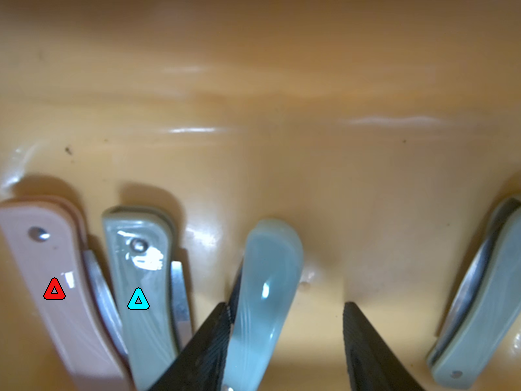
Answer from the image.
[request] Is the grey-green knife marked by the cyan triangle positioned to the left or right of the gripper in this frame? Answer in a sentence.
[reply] To line up with the grey-green knife marked by the cyan triangle, the gripper must shift left.
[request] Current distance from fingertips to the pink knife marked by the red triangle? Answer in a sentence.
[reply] The pink knife marked by the red triangle sits 9.1 cm from the gripper's fingertips.
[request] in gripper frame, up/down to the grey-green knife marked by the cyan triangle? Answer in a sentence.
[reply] In the gripper's frame, the grey-green knife marked by the cyan triangle sits relative to its pointing line, up or down, at 1.3 cm up.
